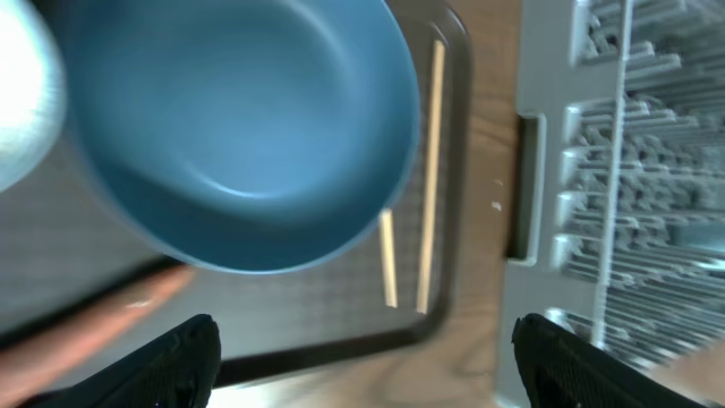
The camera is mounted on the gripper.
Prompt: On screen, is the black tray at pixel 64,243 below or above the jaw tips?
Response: Above.

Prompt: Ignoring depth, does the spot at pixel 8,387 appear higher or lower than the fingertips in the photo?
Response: Lower.

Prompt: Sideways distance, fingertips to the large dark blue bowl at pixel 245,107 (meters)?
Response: Left 0.080 meters.

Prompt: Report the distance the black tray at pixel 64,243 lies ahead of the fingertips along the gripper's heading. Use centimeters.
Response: 10.4 centimeters.

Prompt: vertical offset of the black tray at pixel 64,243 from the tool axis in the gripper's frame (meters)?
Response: Down 0.038 meters.

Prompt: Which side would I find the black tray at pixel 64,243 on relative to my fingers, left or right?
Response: Left.

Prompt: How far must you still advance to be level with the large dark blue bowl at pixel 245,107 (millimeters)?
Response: 180 millimeters.

